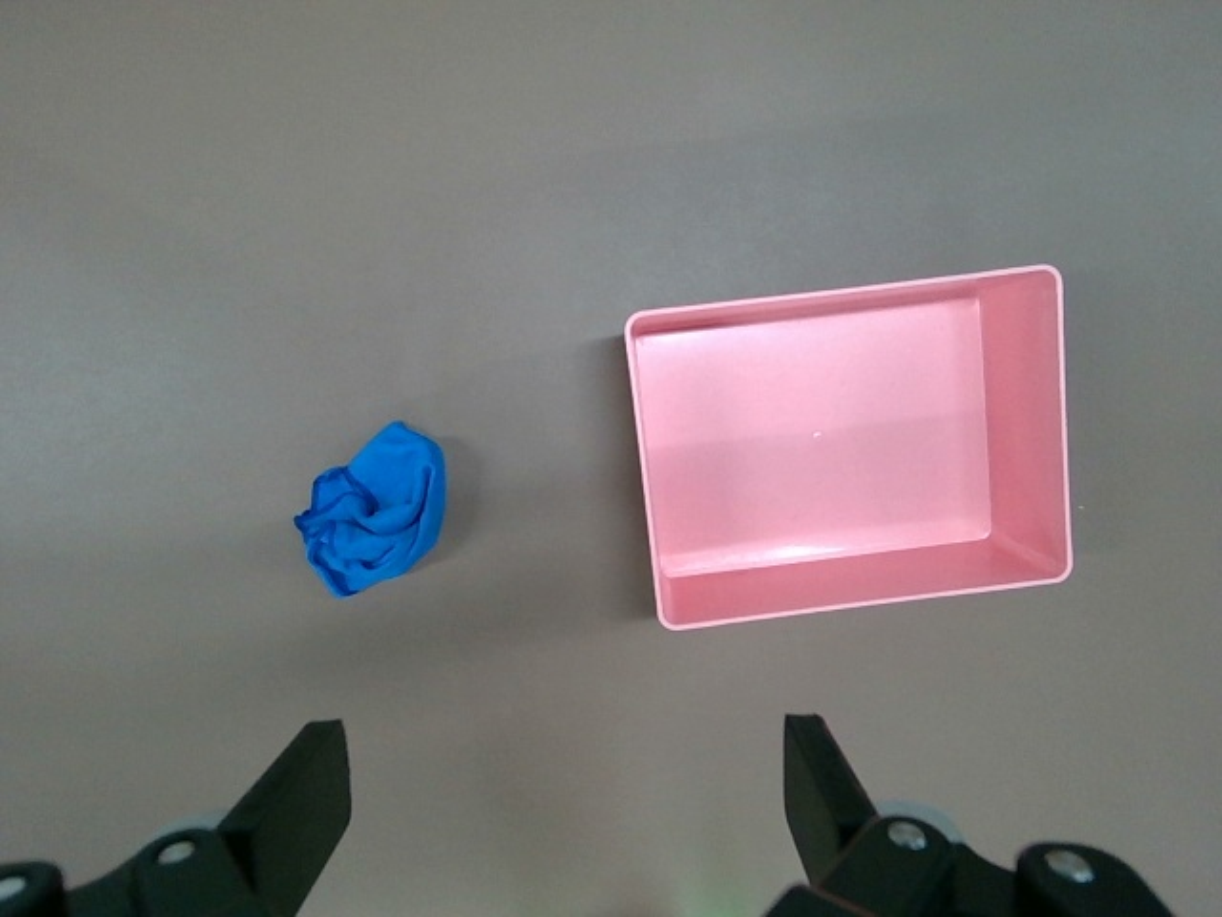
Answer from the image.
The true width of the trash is 142 mm.
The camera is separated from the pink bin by 644 mm.
